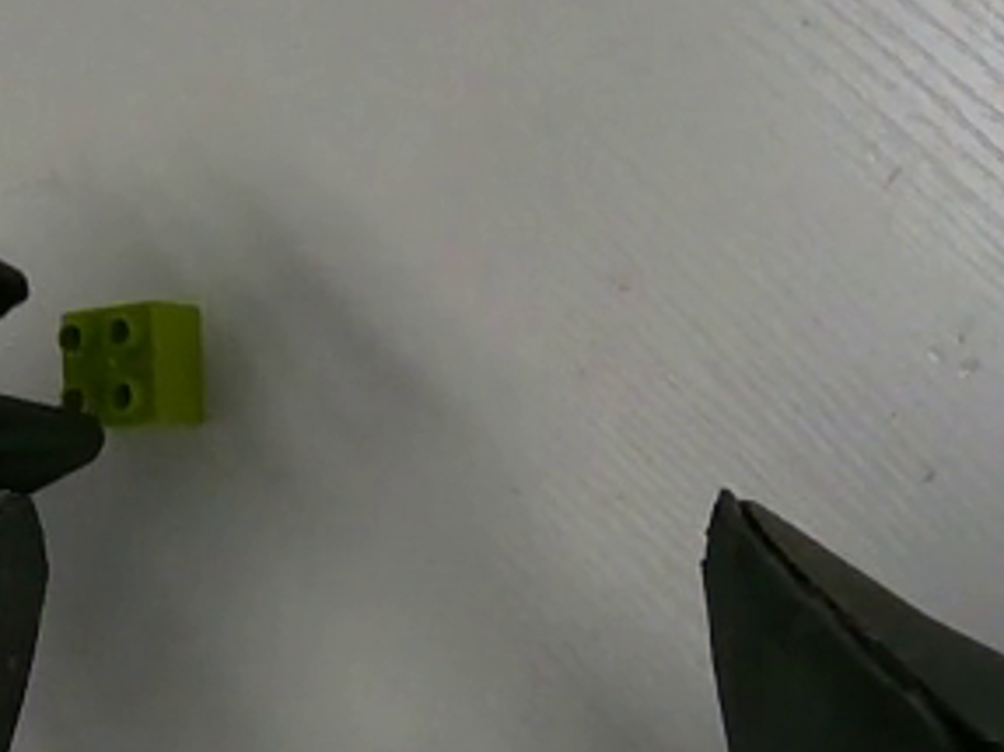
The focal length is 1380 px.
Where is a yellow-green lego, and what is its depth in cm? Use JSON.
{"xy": [131, 355], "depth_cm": 34.8}
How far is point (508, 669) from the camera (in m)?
0.314
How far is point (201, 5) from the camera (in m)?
0.364
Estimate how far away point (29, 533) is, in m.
0.147
